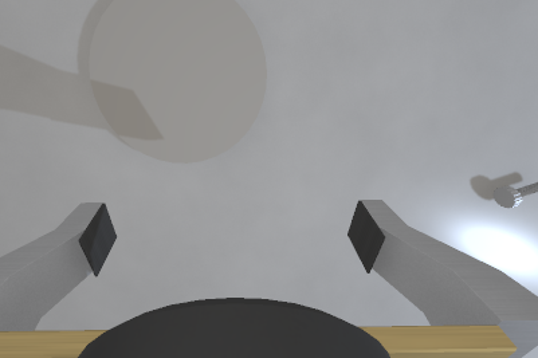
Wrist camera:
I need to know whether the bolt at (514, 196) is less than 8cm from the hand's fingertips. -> nope
